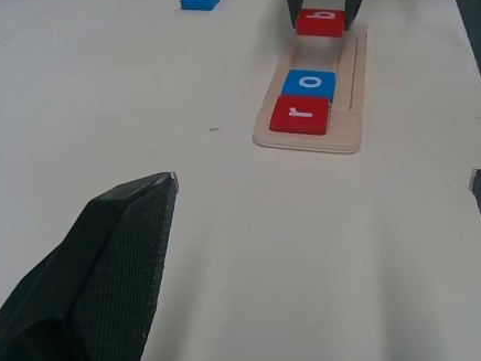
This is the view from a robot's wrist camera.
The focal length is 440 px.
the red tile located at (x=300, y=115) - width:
3.3 cm
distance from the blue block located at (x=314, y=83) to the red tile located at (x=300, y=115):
3.9 cm
